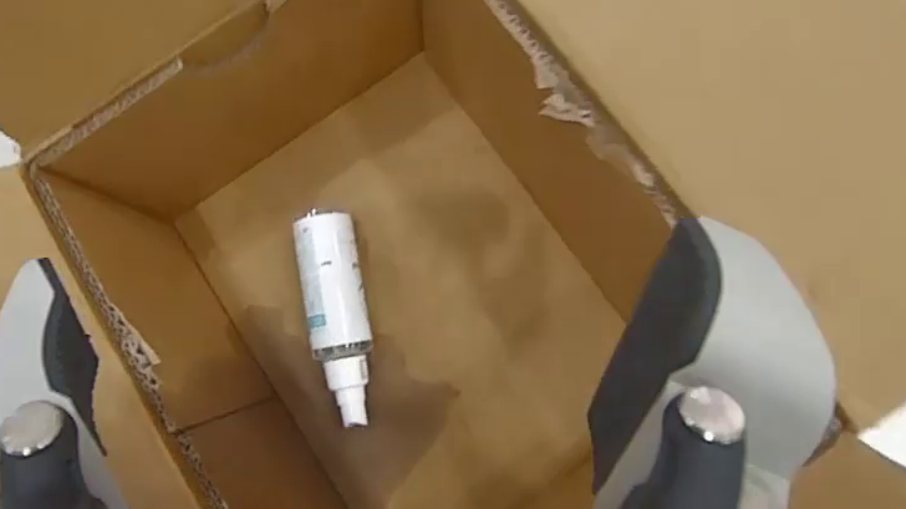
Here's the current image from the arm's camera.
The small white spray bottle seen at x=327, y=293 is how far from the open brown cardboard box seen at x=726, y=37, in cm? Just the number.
25.2
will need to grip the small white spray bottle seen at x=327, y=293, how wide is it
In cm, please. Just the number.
3.8
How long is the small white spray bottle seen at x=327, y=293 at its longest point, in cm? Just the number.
13.3
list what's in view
An open cardboard box, a white bottle with a narrow white top, and two grey and black gripper fingers.
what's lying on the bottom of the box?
a white bottle
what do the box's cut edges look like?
They're rough and torn in places, with the corrugated layer showing.
